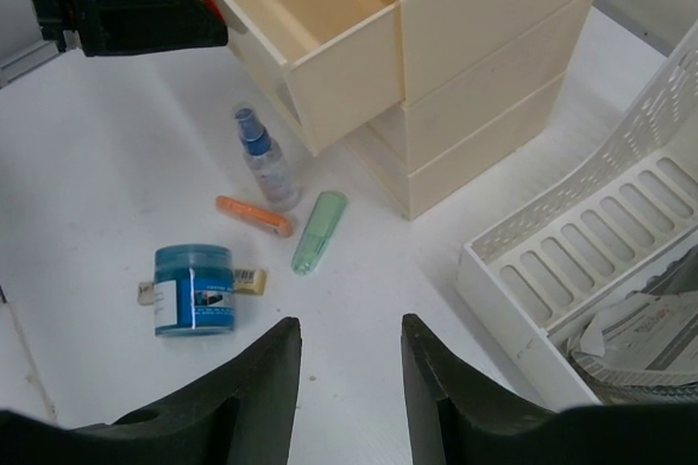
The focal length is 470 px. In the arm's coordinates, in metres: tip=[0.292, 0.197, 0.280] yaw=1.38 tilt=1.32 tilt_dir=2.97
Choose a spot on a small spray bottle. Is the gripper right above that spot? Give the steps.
Small spray bottle: pixel (266, 161)
Spot straight below the gripper: (387, 424)
Offset right in the image ≈ -0.091 m
Offset up in the image ≈ 0.199 m
Image right, in the arm's axes = (cos(yaw), sin(yaw)) = (cos(1.38), sin(1.38)) = (0.190, 0.982)
Image up, in the arm's axes = (-sin(yaw), cos(yaw)) = (-0.982, 0.190)
Move = offset right × image right + offset up × image up = -0.091 × (0.190, 0.982) + 0.199 × (-0.982, 0.190) = (-0.213, -0.052) m
New position = tip + move = (0.292, 0.197) + (-0.213, -0.052) = (0.079, 0.145) m
Length of the move = √((-0.213)² + (-0.052)²) = 0.219 m
Lined up (within 0.02 m)? 0.219 ≥ 0.02, so no
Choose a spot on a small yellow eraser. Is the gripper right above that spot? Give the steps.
Small yellow eraser: pixel (249, 282)
Spot straight below the gripper: (387, 424)
Offset right in the image ≈ -0.123 m
Offset up in the image ≈ 0.124 m
Image right, in the arm's axes = (cos(yaw), sin(yaw)) = (cos(1.38), sin(1.38)) = (0.190, 0.982)
Image up, in the arm's axes = (-sin(yaw), cos(yaw)) = (-0.982, 0.190)
Move = offset right × image right + offset up × image up = -0.123 × (0.190, 0.982) + 0.124 × (-0.982, 0.190) = (-0.145, -0.097) m
New position = tip + move = (0.292, 0.197) + (-0.145, -0.097) = (0.147, 0.100) m
Length of the move = √((-0.145)² + (-0.097)²) = 0.174 m
Lined up (within 0.02 m)? 0.174 ≥ 0.02, so no
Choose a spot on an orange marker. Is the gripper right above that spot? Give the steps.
Orange marker: pixel (253, 214)
Spot straight below the gripper: (387, 424)
Offset right in the image ≈ -0.121 m
Offset up in the image ≈ 0.188 m
Image right, in the arm's axes = (cos(yaw), sin(yaw)) = (cos(1.38), sin(1.38)) = (0.190, 0.982)
Image up, in the arm's axes = (-sin(yaw), cos(yaw)) = (-0.982, 0.190)
Move = offset right × image right + offset up × image up = -0.121 × (0.190, 0.982) + 0.188 × (-0.982, 0.190) = (-0.208, -0.083) m
New position = tip + move = (0.292, 0.197) + (-0.208, -0.083) = (0.084, 0.114) m
Length of the move = √((-0.208)² + (-0.083)²) = 0.224 m
Lined up (within 0.02 m)? 0.224 ≥ 0.02, so no
